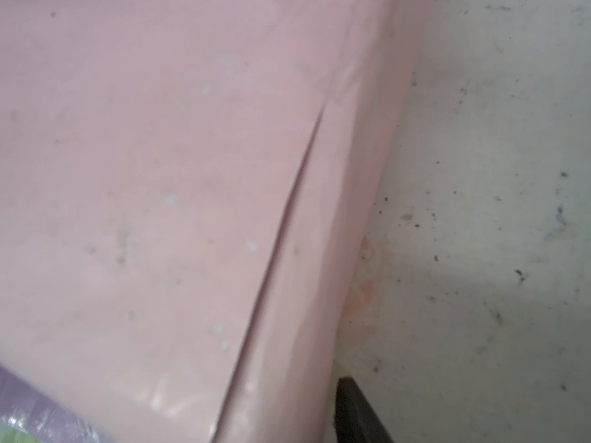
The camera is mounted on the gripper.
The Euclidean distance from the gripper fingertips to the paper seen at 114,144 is 8.0 centimeters.
